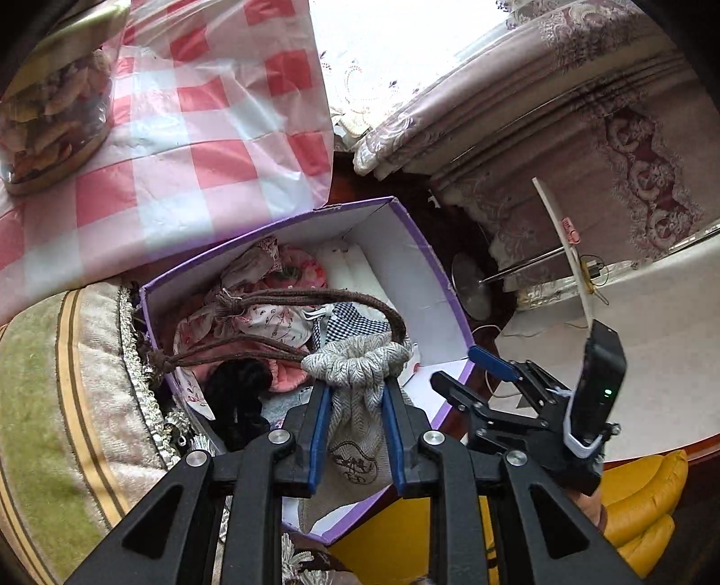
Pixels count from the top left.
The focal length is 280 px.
Is the separation between the surface at column 140, row 256 and the camera under 100 mm? True or false? false
is the surface at column 321, row 528 behind the surface at column 419, row 164 depth-wise
True or false? false
What's the depth of the surface at column 379, row 446 in this frame? A rough figure will do. Tell me briefly. About 110 mm from the camera.
What depth would a depth sensor at the camera report for the surface at column 219, row 406? A rough figure will do. Tell me briefly. Roughly 218 mm.
Depth estimate for the surface at column 286, row 182, please. A rough figure will do. Tell me briefly. Roughly 244 mm.
In this picture, how far from the camera is the surface at column 501, row 221? A rough figure will do. Tell me briefly. I'd say 1496 mm.
